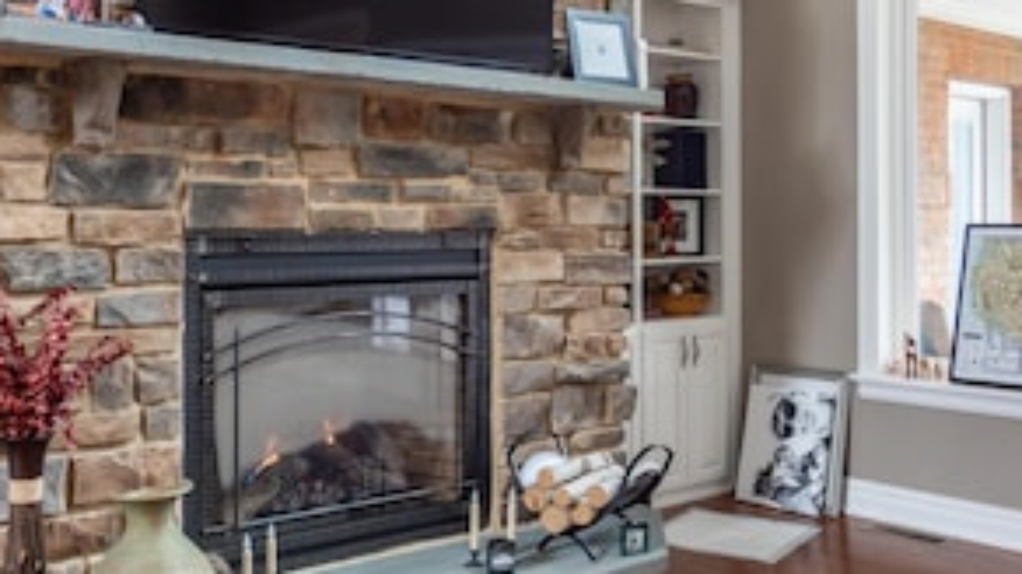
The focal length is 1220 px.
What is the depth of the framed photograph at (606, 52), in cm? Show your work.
Edge pixels: (602, 11), (602, 84)
Physical size ≈ 22.3 cm
Apparent size = 84 − 11 = 73 px
Distance = focal length × physical size ÷ apparent size = 1220 × 22.3 ÷ 73 = 372.7 cm
